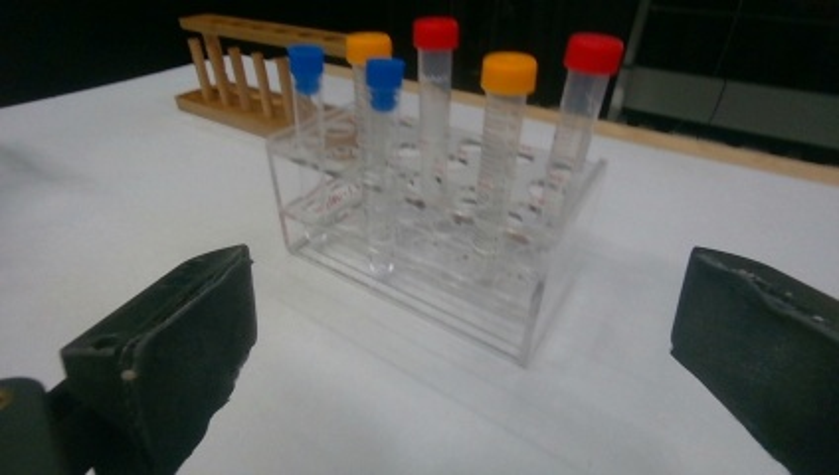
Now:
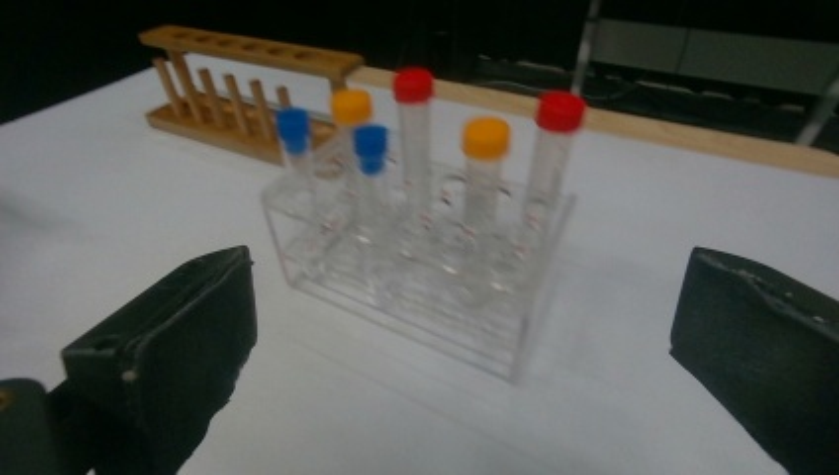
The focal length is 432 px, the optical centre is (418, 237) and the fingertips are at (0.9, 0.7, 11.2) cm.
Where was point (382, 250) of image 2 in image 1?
[388, 195]
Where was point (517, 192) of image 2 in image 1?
[540, 158]
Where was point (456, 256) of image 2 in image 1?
[467, 206]
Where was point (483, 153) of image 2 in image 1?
[505, 88]
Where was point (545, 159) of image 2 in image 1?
[573, 119]
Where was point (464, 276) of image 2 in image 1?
[475, 228]
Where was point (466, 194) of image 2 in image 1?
[483, 152]
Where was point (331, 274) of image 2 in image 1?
[334, 243]
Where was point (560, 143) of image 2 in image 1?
[594, 91]
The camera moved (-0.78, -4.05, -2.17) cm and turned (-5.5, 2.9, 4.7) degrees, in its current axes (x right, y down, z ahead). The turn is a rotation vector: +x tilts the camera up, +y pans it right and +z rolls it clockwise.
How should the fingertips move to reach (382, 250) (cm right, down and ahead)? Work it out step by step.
In image 1: (388, 195)
Lens distortion: small
Without the rotation = (388, 195) rotated by (5.5, -2.9, -4.7) degrees = (360, 156)
Disparity in y = 156 - 250 = -94 px
Pixels from centre = 156 - 237 = -81 px
Depth = (focal length * move down - pixels from centre * move ahead) / disparity = (432 * (-4.05) - (-81) * (-2.17)) / (-94) = (-1749.6 - 175.77) / (-94) = -1925.37 / (-94) = 20.5 cm
Right of the camera = (x - centre x) * depth / focal length = (382 - 418) * 20.5 / 432 = -1.7 cm
Down from the camera = (y - centre y) * depth / focal length = (250 - 237) * 20.5 / 432 = 0.6 cm
Offset = (right, down, depth) - fingertips = (-1.7, 0.6, 20.5) - (0.9, 0.7, 11.2) = (-2.6, -0.1, 9.3) cm
Between the fingers? no
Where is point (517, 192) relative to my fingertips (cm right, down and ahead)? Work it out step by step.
In image 1: (540, 158)
Lens distortion: small
Without the rotation = (540, 158) rotated by (5.5, -2.9, -4.7) degrees = (511, 107)
Disparity in y = 107 - 192 = -85 px
Pixels from centre = 107 - 237 = -130 px
Depth = (focal length * move down - pixels from centre * move ahead) / disparity = (432 * (-4.05) - (-130) * (-2.17)) / (-85) = (-1749.6 - 282.1) / (-85) = -2031.7 / (-85) = 23.9 cm
Right of the camera = (x - centre x) * depth / focal length = (517 - 418) * 23.9 / 432 = 5.5 cm
Down from the camera = (y - centre y) * depth / focal length = (192 - 237) * 23.9 / 432 = -2.5 cm
Offset = (right, down, depth) - fingertips = (5.5, -2.5, 23.9) - (0.9, 0.7, 11.2) = (4.6, -3.2, 12.7) cm
Between the fingers? no
